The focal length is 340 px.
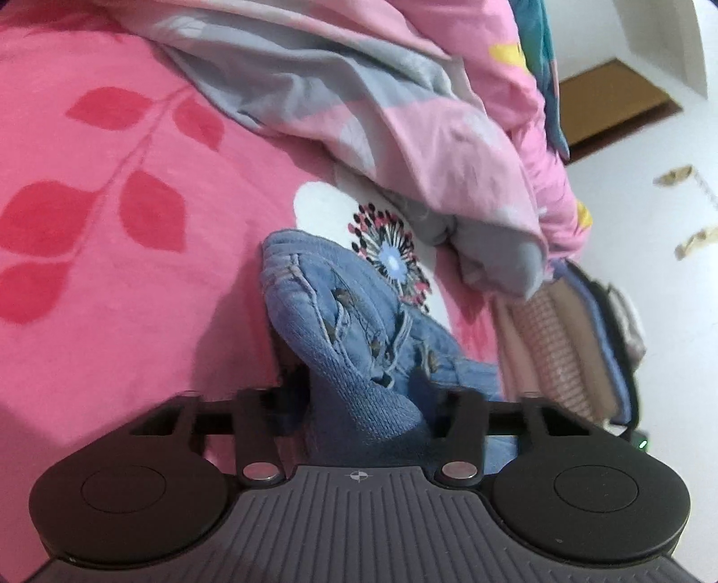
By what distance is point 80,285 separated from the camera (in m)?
0.104

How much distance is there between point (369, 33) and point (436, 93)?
0.324 feet

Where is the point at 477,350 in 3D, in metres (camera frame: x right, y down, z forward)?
(0.156, 0.073, 0.435)

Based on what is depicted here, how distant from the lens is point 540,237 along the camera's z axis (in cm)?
35.4

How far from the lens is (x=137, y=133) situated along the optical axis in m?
0.143

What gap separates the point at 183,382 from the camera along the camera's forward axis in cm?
13.1

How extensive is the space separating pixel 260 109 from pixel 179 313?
171 mm

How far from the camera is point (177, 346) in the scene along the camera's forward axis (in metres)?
0.135

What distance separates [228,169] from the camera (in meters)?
0.194

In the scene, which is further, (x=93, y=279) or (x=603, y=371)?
(x=603, y=371)

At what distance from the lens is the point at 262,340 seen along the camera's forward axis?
0.176 m

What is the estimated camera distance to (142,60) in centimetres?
15.0

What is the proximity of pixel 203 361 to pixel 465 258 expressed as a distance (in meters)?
0.387

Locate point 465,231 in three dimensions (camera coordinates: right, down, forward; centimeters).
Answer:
(12.7, -8.1, 40.1)

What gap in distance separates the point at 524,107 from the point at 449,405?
399 millimetres

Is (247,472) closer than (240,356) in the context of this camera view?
Yes
